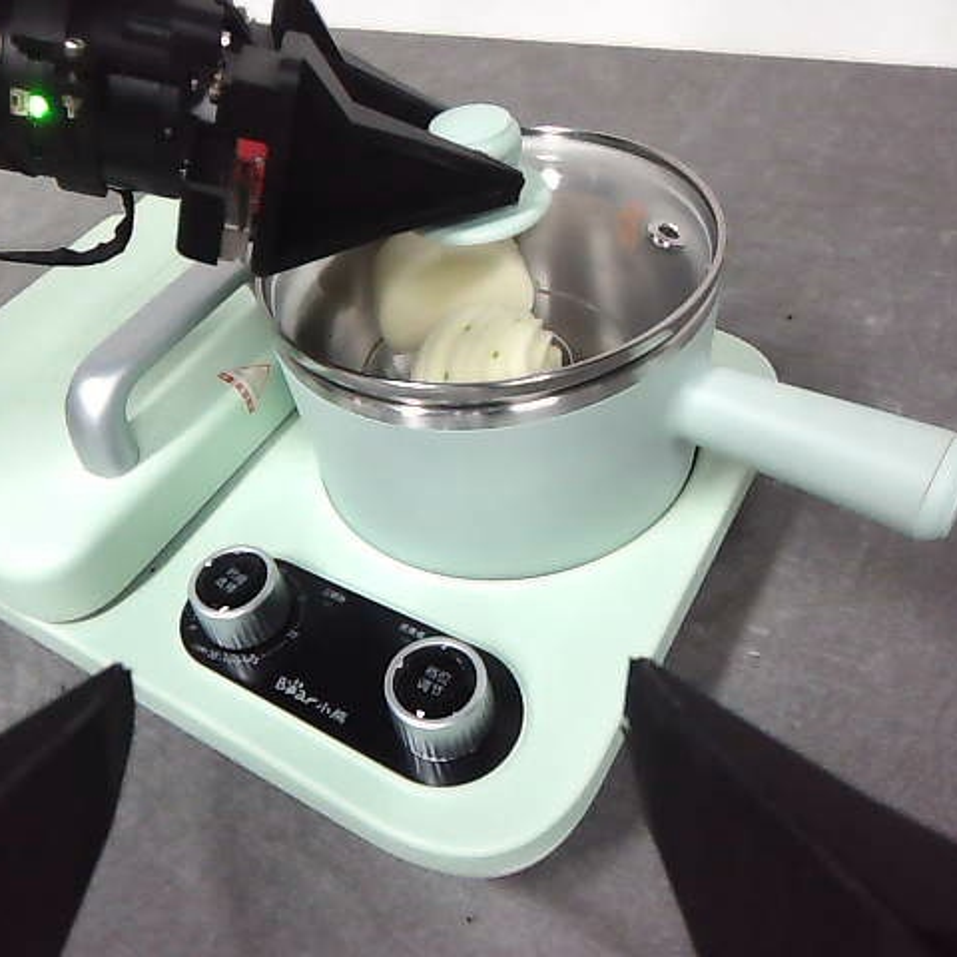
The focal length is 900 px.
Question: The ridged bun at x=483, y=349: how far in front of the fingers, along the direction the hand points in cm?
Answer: Estimated 20.9 centimetres.

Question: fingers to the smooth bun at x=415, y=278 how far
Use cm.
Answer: Approximately 24.7 centimetres.

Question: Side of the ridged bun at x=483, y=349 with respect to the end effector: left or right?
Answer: Right for the ridged bun at x=483, y=349.

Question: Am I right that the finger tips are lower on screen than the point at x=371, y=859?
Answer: No.

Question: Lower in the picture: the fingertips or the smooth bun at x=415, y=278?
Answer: In the picture, the fingertips appear lower than the smooth bun at x=415, y=278.

